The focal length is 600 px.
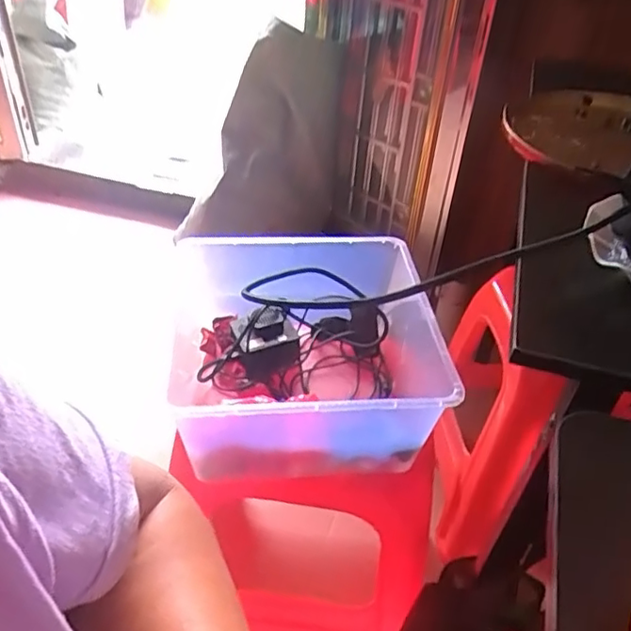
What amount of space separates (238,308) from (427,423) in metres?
0.339

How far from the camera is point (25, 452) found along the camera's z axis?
24.2 cm

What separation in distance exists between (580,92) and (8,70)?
168.0 centimetres

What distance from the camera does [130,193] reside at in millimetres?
1991

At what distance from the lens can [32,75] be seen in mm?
2191

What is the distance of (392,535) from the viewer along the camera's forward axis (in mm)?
753

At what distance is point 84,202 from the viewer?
6.570ft

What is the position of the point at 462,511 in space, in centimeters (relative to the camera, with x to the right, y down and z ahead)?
(27.0, 36.0, 110.4)

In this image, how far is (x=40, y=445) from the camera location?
252 mm

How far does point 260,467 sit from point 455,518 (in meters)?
0.589

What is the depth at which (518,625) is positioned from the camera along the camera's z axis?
2.334ft

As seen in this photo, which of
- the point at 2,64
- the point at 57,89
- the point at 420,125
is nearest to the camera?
the point at 420,125

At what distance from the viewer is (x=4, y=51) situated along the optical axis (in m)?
1.807

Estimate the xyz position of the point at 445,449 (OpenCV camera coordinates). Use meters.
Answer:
(0.240, 0.247, 1.110)

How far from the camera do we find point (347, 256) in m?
0.855

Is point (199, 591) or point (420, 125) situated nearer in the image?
point (199, 591)

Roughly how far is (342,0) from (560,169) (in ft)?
2.545

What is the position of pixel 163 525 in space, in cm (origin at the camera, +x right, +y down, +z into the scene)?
(-8.3, 11.4, 32.7)

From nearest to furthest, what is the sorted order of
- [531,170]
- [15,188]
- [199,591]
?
[199,591], [531,170], [15,188]

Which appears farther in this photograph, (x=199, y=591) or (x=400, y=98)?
(x=400, y=98)

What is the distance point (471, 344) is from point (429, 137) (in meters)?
0.472

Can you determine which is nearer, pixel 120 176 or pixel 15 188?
pixel 15 188
